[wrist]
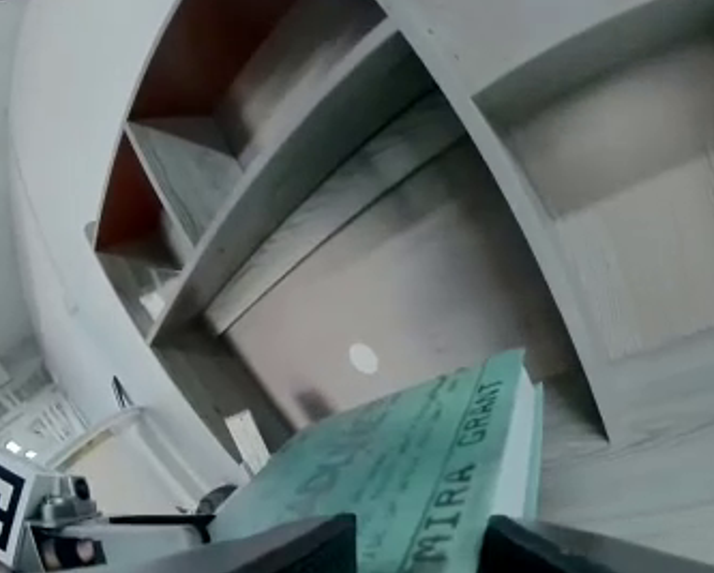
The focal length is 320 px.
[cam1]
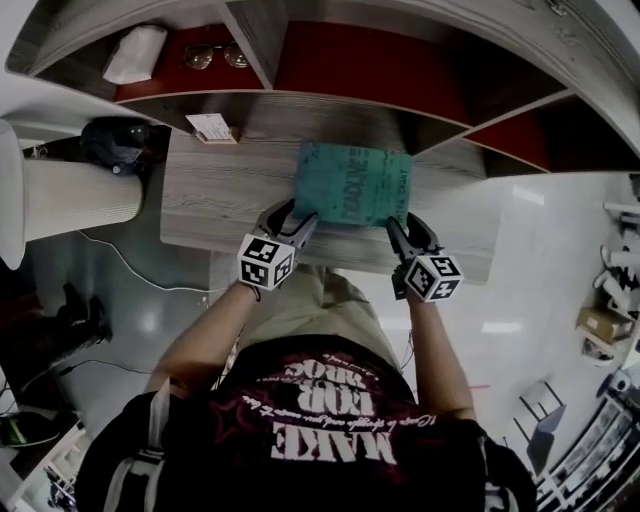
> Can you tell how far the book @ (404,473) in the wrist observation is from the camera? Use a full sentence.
Looking through the camera, the book @ (404,473) in the wrist observation is about 115 millimeters away.
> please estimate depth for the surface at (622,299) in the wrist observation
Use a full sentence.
Looking through the camera, the surface at (622,299) in the wrist observation is about 257 millimeters away.
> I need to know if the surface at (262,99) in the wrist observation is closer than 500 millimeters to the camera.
Yes
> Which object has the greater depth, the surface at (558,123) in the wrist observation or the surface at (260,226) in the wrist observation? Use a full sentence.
In terms of distance to the camera, between the surface at (558,123) in the wrist observation and the surface at (260,226) in the wrist observation the larger belongs to the surface at (260,226) in the wrist observation.
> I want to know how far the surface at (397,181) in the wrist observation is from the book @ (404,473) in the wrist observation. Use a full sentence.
The segment joining the surface at (397,181) in the wrist observation and the book @ (404,473) in the wrist observation has a length of 306 millimeters.
